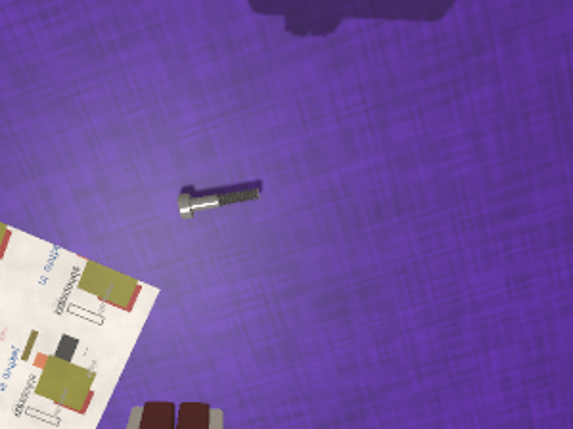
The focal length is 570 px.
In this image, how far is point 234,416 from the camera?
39.2 centimetres

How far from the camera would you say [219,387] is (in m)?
0.384

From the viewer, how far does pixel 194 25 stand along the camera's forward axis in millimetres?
317

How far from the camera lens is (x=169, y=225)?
0.348 m

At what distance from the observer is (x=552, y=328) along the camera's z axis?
0.391 metres

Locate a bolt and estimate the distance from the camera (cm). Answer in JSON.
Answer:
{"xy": [211, 202], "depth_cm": 33.5}

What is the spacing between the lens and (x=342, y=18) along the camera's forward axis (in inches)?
12.75
